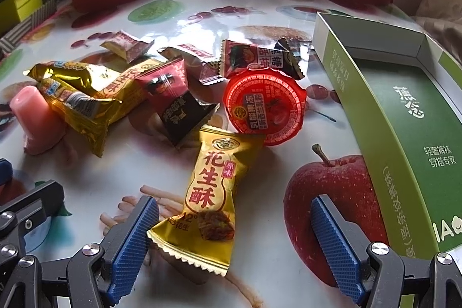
(1) In the robot's view, is the red-lidded jelly cup at [263, 101] narrower than 2 centimetres?
Solution: No
(2) Seen from the wrist camera, is moving the gold snack packet at [199, 235] toward the green box at [425, 111] a move to the right or to the left?
Solution: Right
(3) In comparison to the gold snack packet at [199, 235], how is the green box at [425, 111] placed relative to the camera: farther or closer?
Solution: Farther
